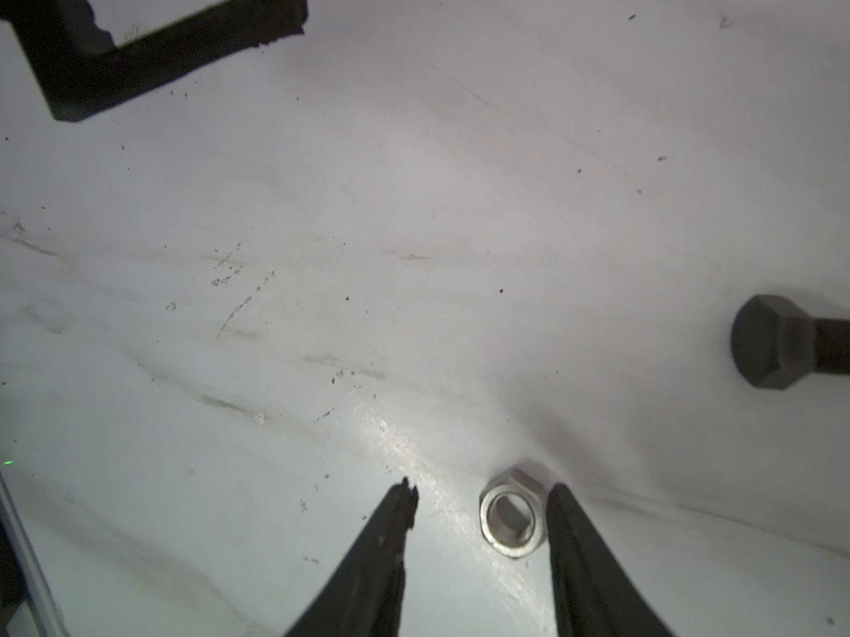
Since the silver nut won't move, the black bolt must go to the left in the image to meet it.
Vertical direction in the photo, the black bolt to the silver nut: down.
